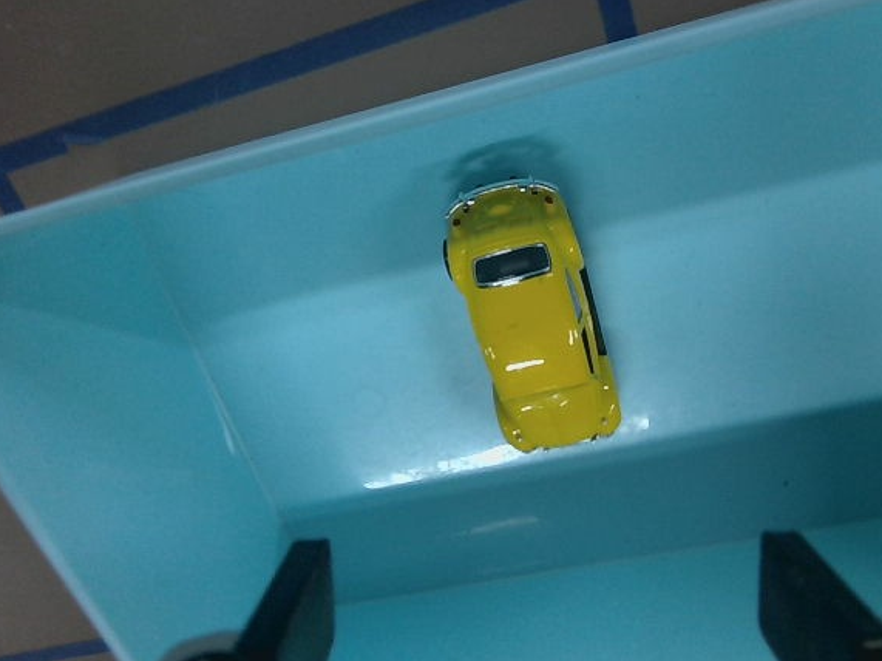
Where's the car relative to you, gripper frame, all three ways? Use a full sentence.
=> For the jaws to reach the car, they need to travel 4mm to the left, 59mm up and 81mm forward.
